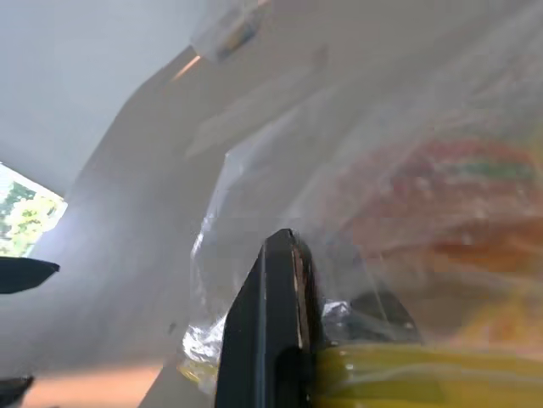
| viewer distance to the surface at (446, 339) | 3.9 inches |
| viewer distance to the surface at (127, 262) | 11.8 inches |
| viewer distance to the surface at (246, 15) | 17.8 inches |
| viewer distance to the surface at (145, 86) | 30.0 inches |
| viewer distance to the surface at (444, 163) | 5.1 inches |
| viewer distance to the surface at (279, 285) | 2.8 inches |
